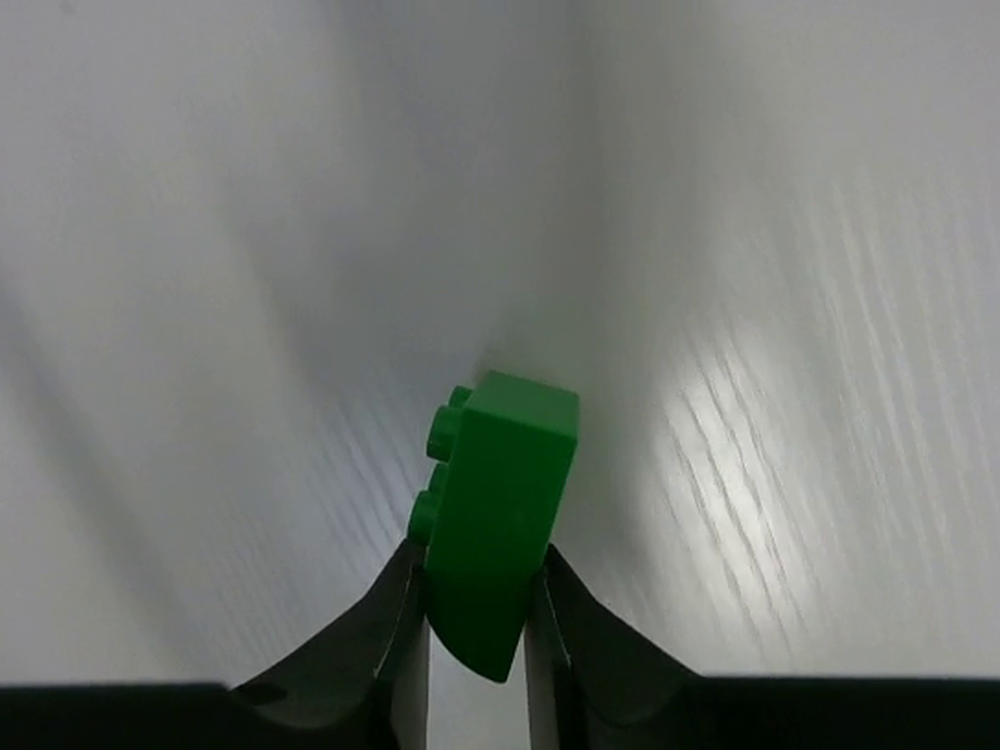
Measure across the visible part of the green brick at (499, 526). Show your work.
Actual span ~ 2.4 cm
Edge pixels: (416, 502), (548, 541)
Span in the image = sqrt((548 - 416)**2 + (541 - 502)**2) = 138 px
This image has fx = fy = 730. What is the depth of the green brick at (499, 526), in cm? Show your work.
Depth = focal length * actual span / span in the image = 730 * 2.4 / 138 = 12.7 cm
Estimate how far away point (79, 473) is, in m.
0.168
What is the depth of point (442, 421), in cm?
12.3
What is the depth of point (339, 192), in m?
0.140
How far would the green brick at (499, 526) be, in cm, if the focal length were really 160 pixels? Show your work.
Depth = focal length * actual span / span in the image = 160 * 2.4 / 138 = 2.8 cm
